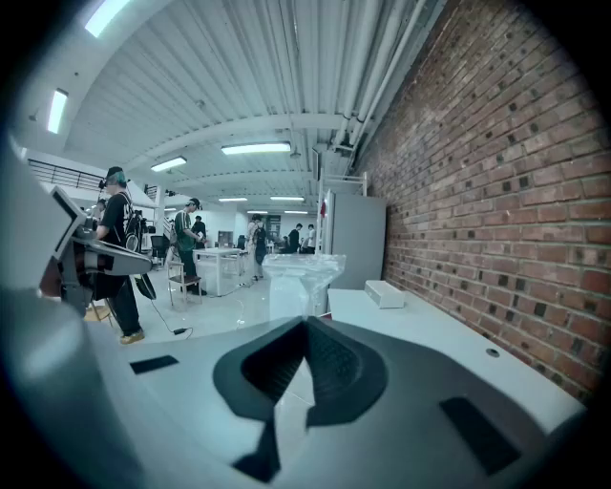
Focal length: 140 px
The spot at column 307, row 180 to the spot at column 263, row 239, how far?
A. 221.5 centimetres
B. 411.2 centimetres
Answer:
A
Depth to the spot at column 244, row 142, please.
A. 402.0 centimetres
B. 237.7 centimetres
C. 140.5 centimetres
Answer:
B
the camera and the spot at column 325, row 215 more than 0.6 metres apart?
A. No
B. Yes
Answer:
B
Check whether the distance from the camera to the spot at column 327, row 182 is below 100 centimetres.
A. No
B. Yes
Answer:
A
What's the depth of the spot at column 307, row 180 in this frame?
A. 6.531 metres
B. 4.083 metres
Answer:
B
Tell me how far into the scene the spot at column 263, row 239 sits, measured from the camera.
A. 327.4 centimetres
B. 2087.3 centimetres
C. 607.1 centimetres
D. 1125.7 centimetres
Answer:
A
